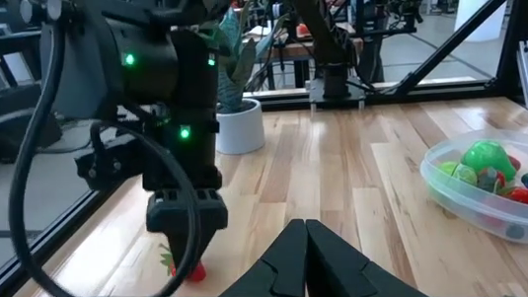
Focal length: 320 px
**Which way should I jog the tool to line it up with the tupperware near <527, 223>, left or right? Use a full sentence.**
Measured against the claw, the tupperware near <527, 223> lies right.

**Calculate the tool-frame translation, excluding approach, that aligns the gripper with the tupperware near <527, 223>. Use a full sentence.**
The alignment correction needed for the tupperware near <527, 223> in the end effector's frame is 0.224 metres right and 0.085 metres down.

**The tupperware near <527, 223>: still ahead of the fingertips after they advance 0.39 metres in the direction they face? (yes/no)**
no

